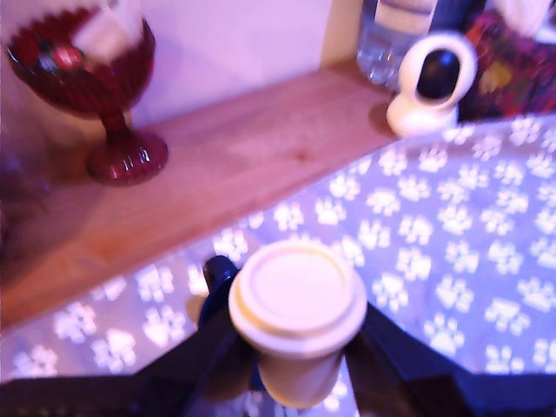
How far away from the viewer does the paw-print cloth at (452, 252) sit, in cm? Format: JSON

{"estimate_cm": 38.3}

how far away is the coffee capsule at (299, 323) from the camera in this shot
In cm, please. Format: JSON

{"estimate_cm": 9.3}

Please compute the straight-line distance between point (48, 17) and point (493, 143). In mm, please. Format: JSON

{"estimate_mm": 493}

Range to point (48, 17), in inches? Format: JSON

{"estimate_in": 15.0}

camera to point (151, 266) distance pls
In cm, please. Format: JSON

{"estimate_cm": 36.9}

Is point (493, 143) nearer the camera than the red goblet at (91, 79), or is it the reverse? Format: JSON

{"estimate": "red goblet at (91, 79)"}

